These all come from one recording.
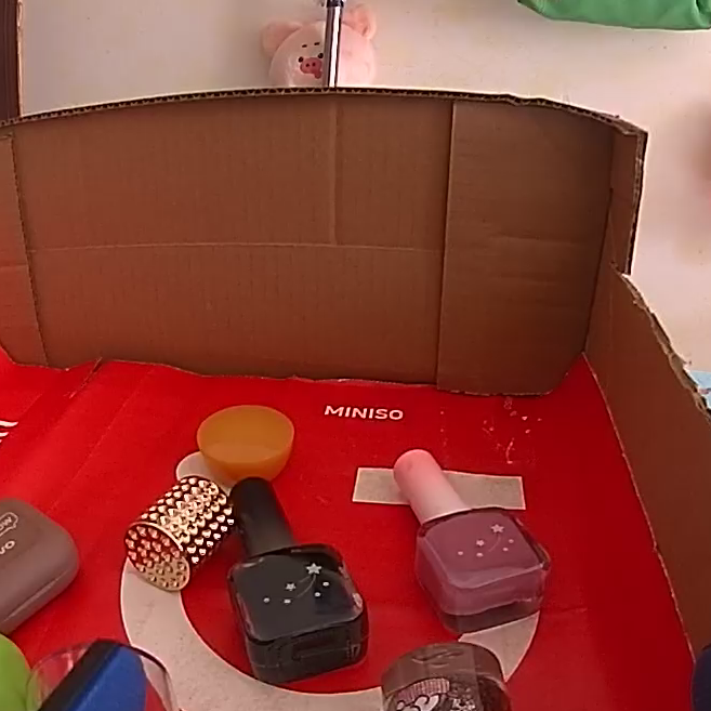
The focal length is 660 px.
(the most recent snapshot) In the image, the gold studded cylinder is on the left.
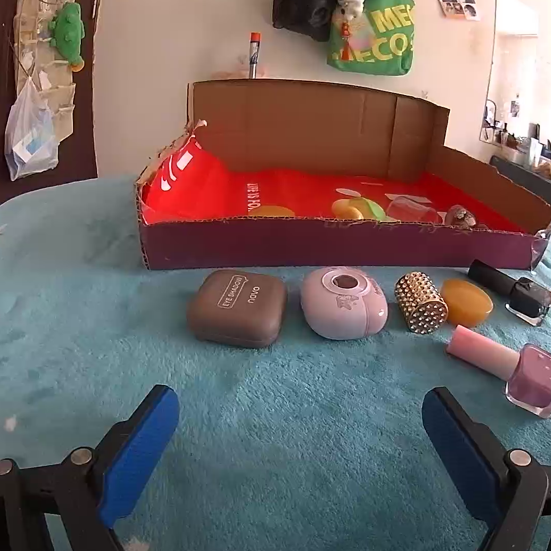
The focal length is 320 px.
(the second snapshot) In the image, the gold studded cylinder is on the right.
